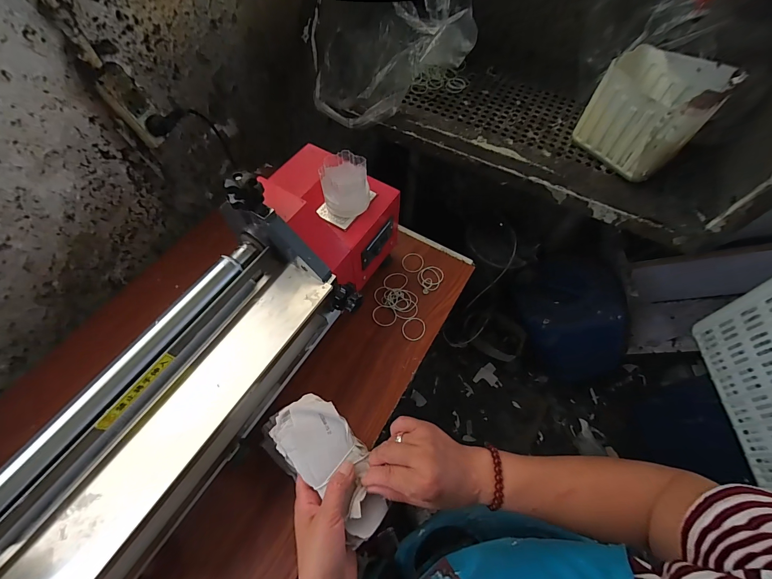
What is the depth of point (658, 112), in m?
0.617
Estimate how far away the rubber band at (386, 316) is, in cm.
67.0
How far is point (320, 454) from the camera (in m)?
0.358
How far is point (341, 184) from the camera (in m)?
0.498
